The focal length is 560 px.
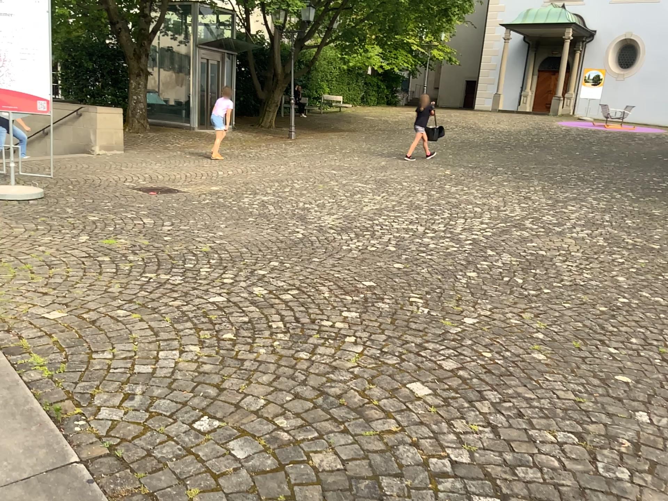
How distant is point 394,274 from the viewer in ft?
14.4

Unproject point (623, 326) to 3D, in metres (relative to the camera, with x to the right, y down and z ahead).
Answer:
(1.90, 0.48, 3.57)

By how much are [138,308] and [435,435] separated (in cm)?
192

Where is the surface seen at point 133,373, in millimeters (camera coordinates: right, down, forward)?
(-855, 535, 2430)

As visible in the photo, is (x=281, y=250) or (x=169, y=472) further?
(x=281, y=250)

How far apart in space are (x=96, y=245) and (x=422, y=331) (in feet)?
9.45

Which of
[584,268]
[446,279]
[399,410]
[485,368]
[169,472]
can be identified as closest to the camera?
[169,472]

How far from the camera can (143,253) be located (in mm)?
4473

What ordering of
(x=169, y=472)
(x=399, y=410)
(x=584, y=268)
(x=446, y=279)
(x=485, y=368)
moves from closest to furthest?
(x=169, y=472) < (x=399, y=410) < (x=485, y=368) < (x=446, y=279) < (x=584, y=268)

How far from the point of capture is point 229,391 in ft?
7.71

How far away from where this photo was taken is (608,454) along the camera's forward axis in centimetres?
212

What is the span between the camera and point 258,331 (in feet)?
9.98

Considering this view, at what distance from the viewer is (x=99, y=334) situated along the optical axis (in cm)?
283

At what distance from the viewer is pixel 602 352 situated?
313 cm

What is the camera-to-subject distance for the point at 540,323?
11.5 ft

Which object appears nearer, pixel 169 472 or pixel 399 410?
pixel 169 472

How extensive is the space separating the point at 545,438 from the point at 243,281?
7.63 feet

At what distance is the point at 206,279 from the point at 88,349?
135 centimetres

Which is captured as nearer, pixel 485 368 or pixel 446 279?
pixel 485 368

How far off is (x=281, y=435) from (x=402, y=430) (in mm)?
470

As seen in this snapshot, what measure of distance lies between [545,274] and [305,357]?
2.67 metres

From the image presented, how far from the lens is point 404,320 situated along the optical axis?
3395 millimetres

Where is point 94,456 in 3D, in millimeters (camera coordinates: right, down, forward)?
(-771, 676, 1825)
